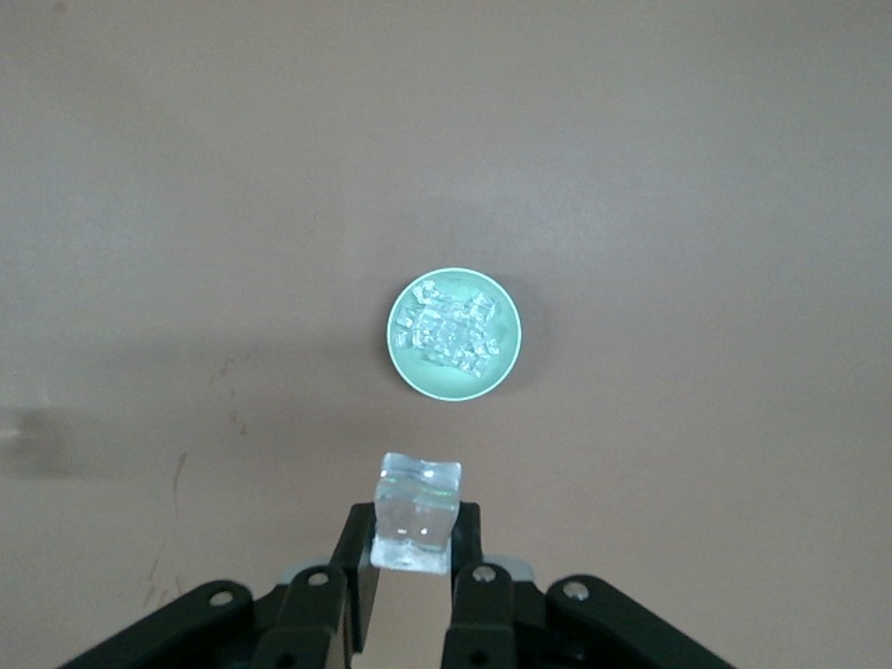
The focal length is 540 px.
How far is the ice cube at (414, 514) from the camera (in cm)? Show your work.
Physical size ≈ 3.2 cm
Opposite edges: (407, 569), (422, 460)
Size in pixels = √((422 − 407)² + (569 − 460)²) = 110 px
Distance from the camera = focal length × physical size / size in pixels = 540 × 3.2 / 110 = 15.7 cm
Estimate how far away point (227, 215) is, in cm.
57.7
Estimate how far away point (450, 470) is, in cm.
16.0
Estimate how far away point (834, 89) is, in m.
0.56
